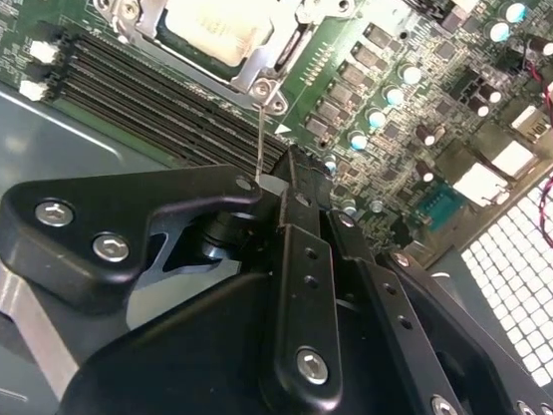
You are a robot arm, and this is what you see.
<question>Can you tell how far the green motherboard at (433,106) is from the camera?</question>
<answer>20.2 cm</answer>
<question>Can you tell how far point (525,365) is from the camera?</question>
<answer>15.5 cm</answer>
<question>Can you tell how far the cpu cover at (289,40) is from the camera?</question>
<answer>18.0 cm</answer>
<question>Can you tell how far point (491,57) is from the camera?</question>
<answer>18.7 cm</answer>
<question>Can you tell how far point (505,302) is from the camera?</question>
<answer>17.3 cm</answer>
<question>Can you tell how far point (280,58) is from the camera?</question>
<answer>18.4 cm</answer>
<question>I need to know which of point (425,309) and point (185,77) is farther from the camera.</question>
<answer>Point (185,77)</answer>
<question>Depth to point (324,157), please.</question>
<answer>21.8 cm</answer>
